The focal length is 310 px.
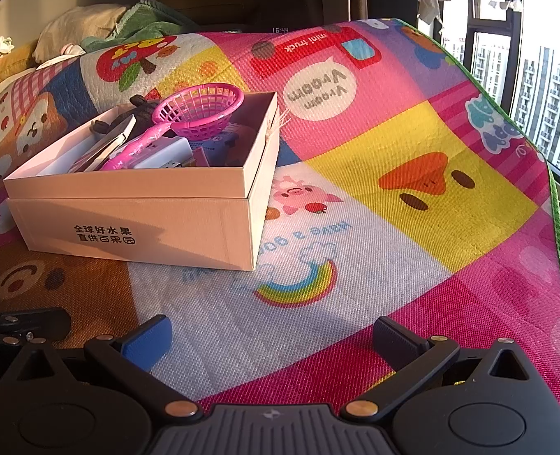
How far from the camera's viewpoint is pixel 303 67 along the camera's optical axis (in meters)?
0.337

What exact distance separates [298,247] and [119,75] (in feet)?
1.218

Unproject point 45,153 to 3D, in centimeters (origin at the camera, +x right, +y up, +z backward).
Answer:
(-20.9, 7.0, -21.0)

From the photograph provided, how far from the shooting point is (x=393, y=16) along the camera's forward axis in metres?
0.738

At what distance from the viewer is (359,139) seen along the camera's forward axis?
334 mm

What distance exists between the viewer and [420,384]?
0.060m

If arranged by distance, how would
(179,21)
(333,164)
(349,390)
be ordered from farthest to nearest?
(179,21) > (333,164) > (349,390)

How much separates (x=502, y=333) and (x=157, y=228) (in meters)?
0.224

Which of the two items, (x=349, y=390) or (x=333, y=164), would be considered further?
(x=333, y=164)

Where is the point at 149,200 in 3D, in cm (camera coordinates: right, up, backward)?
(-7.3, 1.6, -16.1)

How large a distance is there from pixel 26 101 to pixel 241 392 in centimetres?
63.3

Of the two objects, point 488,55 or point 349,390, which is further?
point 488,55

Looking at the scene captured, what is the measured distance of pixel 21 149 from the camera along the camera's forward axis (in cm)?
39.5

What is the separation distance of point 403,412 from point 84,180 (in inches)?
7.46

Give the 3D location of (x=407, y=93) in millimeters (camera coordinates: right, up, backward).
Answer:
(162, 172, -339)

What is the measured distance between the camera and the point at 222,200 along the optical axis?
158mm

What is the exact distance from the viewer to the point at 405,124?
33.5 centimetres

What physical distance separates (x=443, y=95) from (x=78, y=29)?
1.098 meters

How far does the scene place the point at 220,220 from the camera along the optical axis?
166 mm

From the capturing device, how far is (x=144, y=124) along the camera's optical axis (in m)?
0.251

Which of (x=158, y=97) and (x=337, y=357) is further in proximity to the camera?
(x=158, y=97)

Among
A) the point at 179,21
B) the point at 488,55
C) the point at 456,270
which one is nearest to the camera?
the point at 456,270

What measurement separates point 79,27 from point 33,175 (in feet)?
3.124
